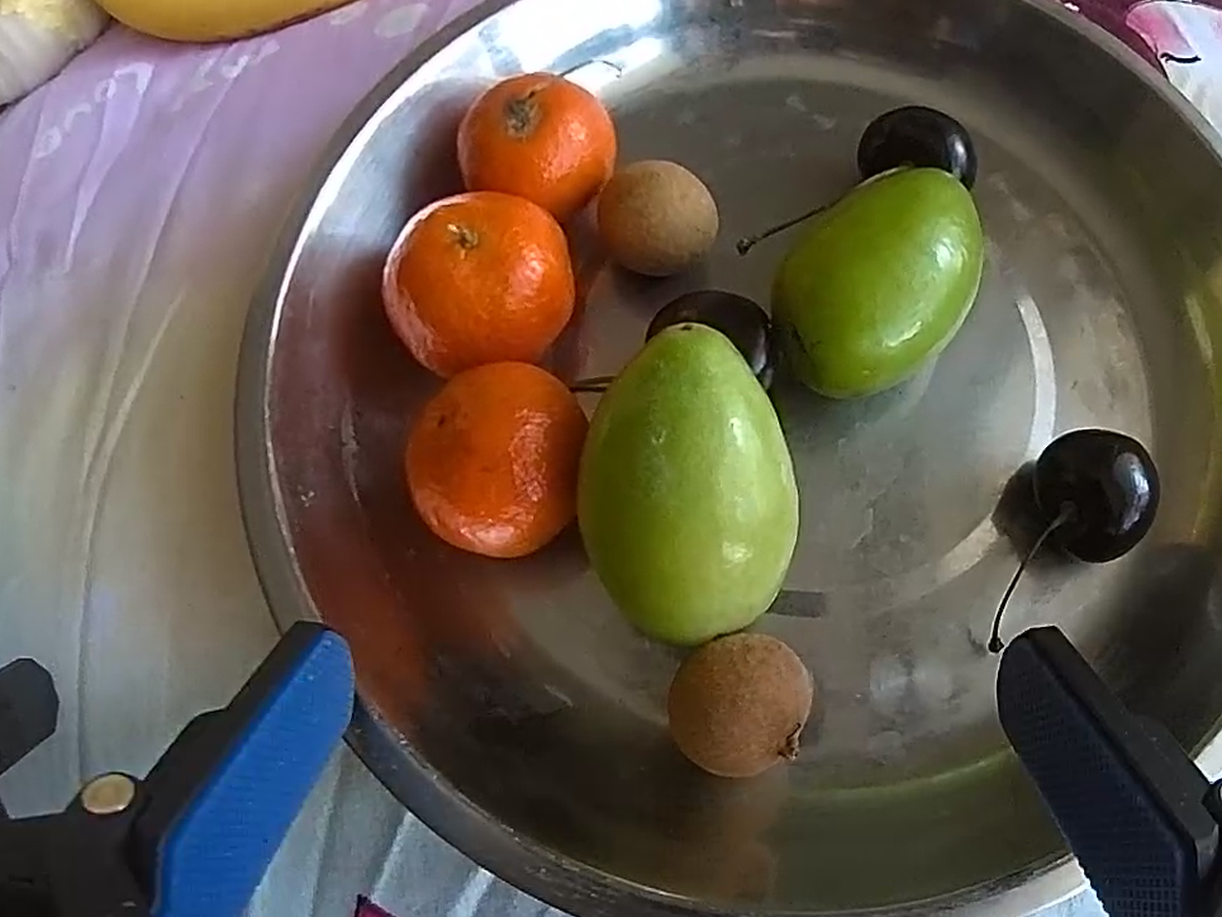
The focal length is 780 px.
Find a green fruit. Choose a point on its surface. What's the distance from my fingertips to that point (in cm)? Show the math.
Where the fingertips would meet: pixel (675, 615), depth ≈ 12.9 cm
Green fruit: pixel (686, 476), depth ≈ 11.8 cm
Ahead = object depth − fingertip depth = 11.8 − 12.9 = -1.1 cm
Right of the fingertips ≈ 0.2 cm
Down from the fingertips ≈ -2.5 cm
Distance = √(ahead² + right² + down²) = √((-1.1)² + 0.2² + (-2.5)²) = 2.7 cm
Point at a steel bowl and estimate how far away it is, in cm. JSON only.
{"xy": [1144, 299], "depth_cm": 16.6}
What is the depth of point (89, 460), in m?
0.163
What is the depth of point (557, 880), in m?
0.101
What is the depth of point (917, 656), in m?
0.142
